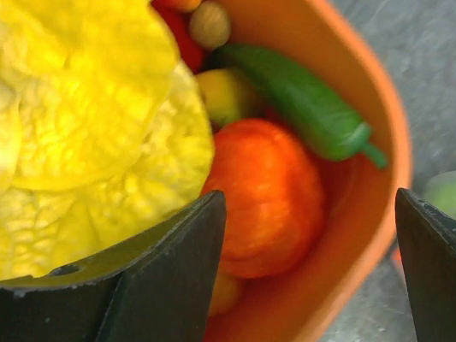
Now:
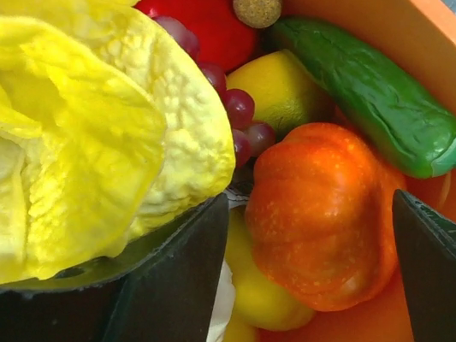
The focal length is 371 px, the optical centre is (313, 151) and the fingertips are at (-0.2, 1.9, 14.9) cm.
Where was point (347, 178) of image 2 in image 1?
[275, 159]
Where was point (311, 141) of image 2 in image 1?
[246, 132]
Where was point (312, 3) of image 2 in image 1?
[255, 33]
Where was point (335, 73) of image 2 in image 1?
[272, 80]
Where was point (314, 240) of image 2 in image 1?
[249, 208]
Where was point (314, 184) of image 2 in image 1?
[248, 164]
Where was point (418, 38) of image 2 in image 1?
[335, 59]
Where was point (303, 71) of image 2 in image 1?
[245, 81]
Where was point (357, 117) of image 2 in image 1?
[286, 114]
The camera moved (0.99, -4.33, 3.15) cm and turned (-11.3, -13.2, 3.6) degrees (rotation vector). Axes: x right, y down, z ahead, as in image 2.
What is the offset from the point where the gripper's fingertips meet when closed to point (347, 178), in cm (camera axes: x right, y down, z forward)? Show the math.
Match in image 1: (275, 159)
Lens distortion: small
Without the rotation = (275, 159) rotated by (11.3, 13.2, -3.6) degrees = (359, 84)
Parallax in y = 84 − 178 = -94 px
Pixels from centre = 84 − 151 = -67 px
Depth = (focal length × move down − pixels from centre × move ahead) ÷ parallax = (371 × (-4.33) − (-67) × 3.15) ÷ (-94) = (-1606.43 − (-211.05)) ÷ (-94) = -1395.38 ÷ (-94) = 14.8 cm
Right of the camera = (x − centre x) × depth ÷ focal length = (347 − 313) × 14.8 ÷ 371 = 1.4 cm
Down from the camera = (y − centre y) × depth ÷ focal length = (178 − 151) × 14.8 ÷ 371 = 1.1 cm
Offset = (right, down, depth) − fingertips = (1.4, 1.1, 14.8) − (-0.2, 1.9, 14.9) = (1.6, -0.8, -0.1) cm
Would the fingertips close on that exact spot? maybe
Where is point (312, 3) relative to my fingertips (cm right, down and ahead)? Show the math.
Match in image 1: (255, 33)
Lens distortion: small
Without the rotation = (255, 33) rotated by (11.3, 13.2, -3.6) degrees = (330, -51)
Parallax in y = -51 − 3 = -54 px
Pixels from centre = -51 − 151 = -202 px
Depth = (focal length × move down − pixels from centre × move ahead) ÷ parallax = (371 × (-4.33) − (-202) × 3.15) ÷ (-54) = (-1606.43 − (-636.3)) ÷ (-54) = -970.13 ÷ (-54) = 18.0 cm
Right of the camera = (x − centre x) × depth ÷ focal length = (312 − 313) × 18.0 ÷ 371 = 0.0 cm
Down from the camera = (y − centre y) × depth ÷ focal length = (3 − 151) × 18.0 ÷ 371 = -7.2 cm
Offset = (right, down, depth) − fingertips = (0.0, -7.2, 18.0) − (-0.2, 1.9, 14.9) = (0.2, -9.1, 3.1) cm
Would the fingertips close on that exact spot? no
